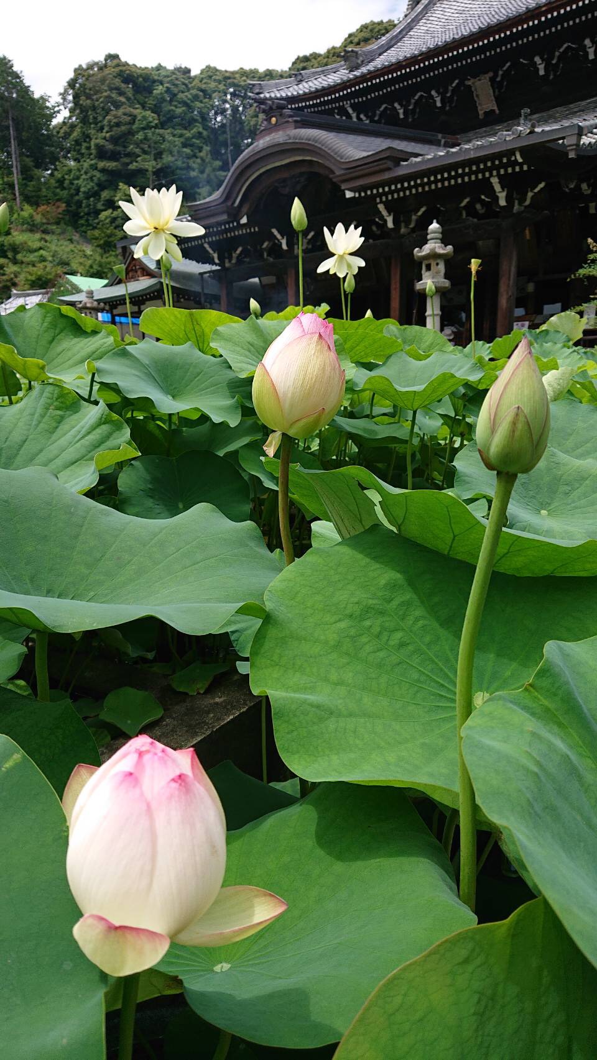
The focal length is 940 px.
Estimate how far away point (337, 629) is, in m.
0.935
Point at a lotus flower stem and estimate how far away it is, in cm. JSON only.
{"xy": [466, 678], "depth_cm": 72.8}
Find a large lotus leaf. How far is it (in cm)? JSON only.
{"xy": [327, 916], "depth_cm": 73.6}
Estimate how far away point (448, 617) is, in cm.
98.9
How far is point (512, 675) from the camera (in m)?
0.958
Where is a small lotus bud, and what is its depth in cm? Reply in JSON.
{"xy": [514, 417], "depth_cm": 67.6}
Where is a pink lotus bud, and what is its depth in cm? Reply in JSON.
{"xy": [152, 858], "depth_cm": 53.6}
